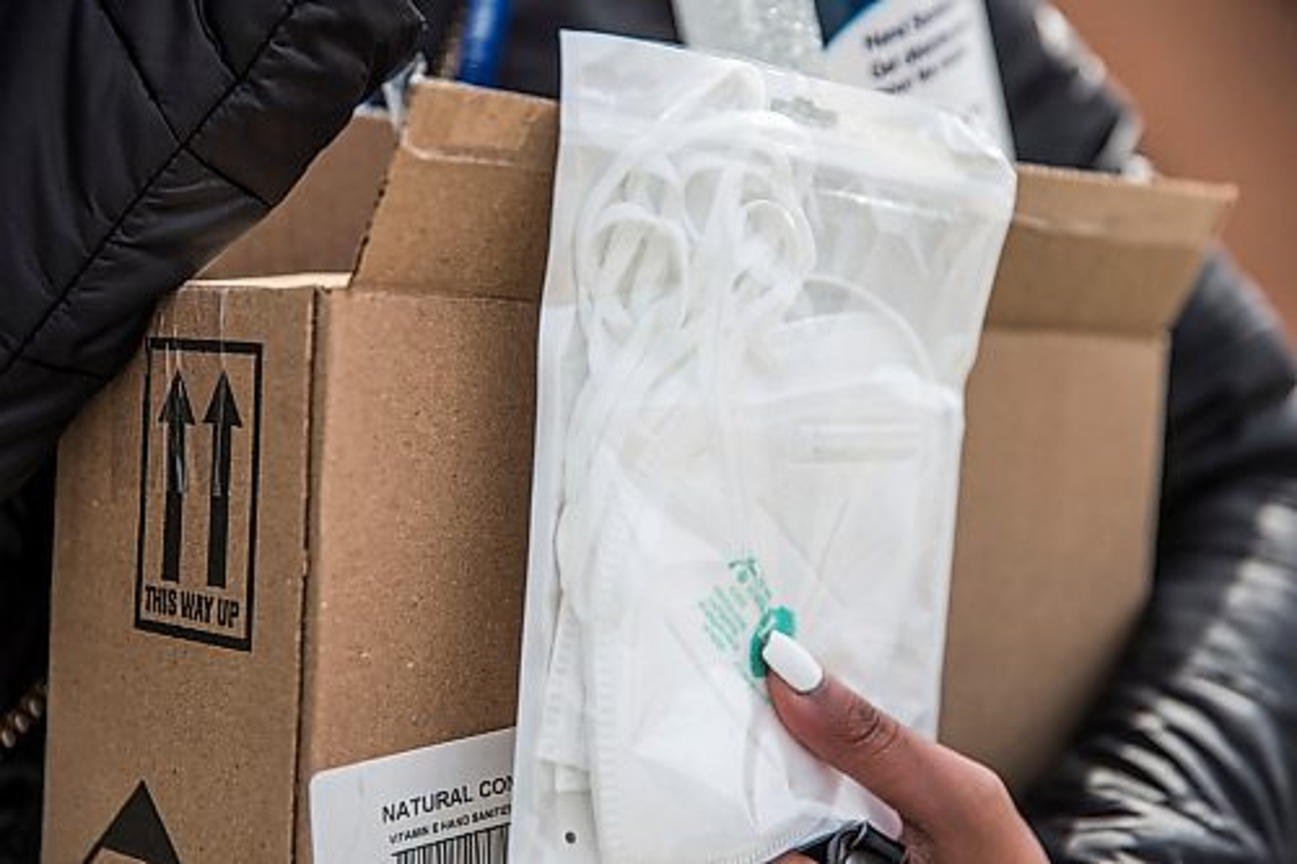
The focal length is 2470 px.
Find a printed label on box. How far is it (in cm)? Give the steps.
Pixel: (198, 491)
Opposite edges: (195, 639), (203, 341)
Span in the image = √((203 - 195)² + (639 - 341)²) = 298 px
Physical span ≈ 8.6 cm
Distance = focal length · physical span / span in the image = 2470 · 8.6 / 298 = 71.3 cm
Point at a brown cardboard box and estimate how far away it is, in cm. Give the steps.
Pixel: (408, 491)
Opposite edges: (55, 585), (1155, 377)
Span in the image = √((1155 - 55)² + (585 - 377)²) = 1119 px
Physical span ≈ 32.5 cm
Distance = focal length · physical span / span in the image = 2470 · 32.5 / 1119 = 71.7 cm
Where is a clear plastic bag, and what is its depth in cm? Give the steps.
Pixel: (737, 439)
Opposite edges: (667, 860), (792, 73)
Span in the image = √((792 - 667)² + (860 - 73)²) = 797 px
Physical span ≈ 23.2 cm
Distance = focal length · physical span / span in the image = 2470 · 23.2 / 797 = 71.9 cm
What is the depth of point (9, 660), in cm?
79.7
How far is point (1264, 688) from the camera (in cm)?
96.9
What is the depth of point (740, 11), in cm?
91.9
